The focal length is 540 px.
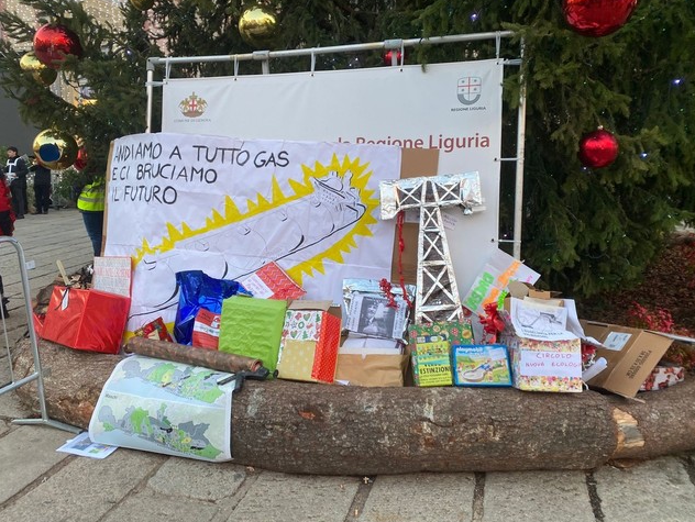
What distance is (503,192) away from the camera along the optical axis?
436cm

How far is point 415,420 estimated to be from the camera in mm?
2848

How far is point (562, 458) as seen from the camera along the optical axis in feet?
9.37

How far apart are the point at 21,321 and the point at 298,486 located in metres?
4.34

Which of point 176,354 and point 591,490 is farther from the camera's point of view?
point 176,354

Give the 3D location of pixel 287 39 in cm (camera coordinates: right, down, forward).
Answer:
(-59, -217, 525)

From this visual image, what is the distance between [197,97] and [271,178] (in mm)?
1118

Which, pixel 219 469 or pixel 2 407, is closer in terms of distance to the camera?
pixel 219 469

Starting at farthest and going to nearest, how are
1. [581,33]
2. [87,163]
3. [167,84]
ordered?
[87,163], [167,84], [581,33]

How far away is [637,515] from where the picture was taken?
2583 mm

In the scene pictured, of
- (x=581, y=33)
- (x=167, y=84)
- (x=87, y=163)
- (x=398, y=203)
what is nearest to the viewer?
(x=581, y=33)

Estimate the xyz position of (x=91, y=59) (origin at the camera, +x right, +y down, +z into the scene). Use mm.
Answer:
(-2395, -1886, 4973)

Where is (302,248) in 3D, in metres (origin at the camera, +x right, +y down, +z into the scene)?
(-0.34, -0.09, 4.11)

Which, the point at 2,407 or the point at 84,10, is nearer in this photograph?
the point at 2,407

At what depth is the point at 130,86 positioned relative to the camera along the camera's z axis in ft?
16.6

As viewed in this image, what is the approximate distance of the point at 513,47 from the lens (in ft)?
12.9

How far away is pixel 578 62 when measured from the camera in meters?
3.58

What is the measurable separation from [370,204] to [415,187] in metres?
0.40

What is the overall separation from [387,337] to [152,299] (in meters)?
1.95

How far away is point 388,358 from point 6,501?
2.20 m

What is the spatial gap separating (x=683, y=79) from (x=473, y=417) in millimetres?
2917

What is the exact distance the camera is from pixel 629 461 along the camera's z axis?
9.87ft

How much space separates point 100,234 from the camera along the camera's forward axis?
648cm
